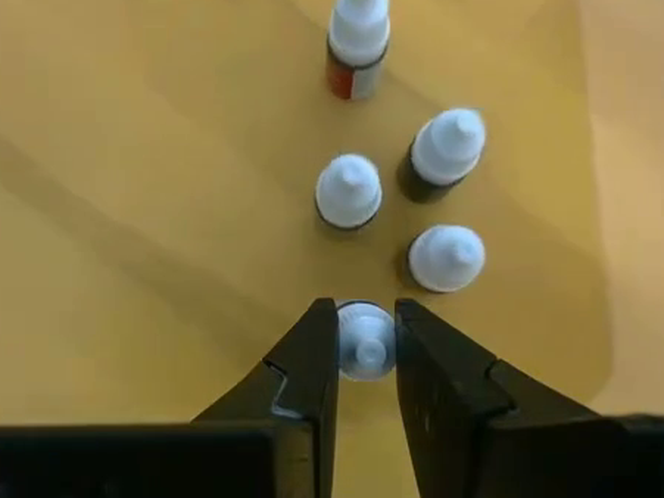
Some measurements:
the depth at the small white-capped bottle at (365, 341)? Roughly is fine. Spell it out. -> eleven centimetres
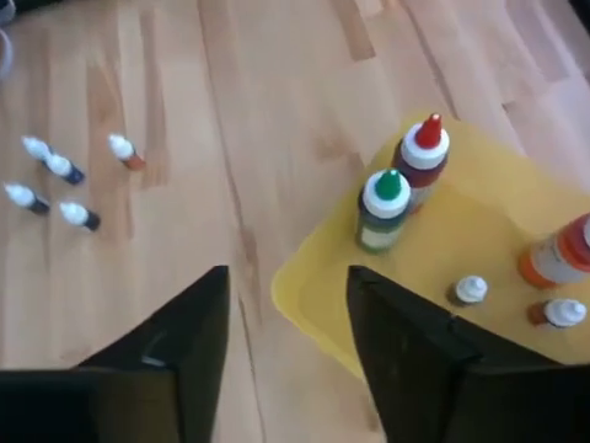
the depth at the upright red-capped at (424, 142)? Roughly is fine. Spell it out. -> twenty-six centimetres
